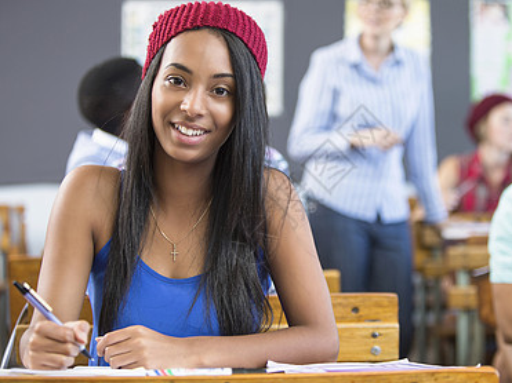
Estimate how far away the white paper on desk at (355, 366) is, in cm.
135.8
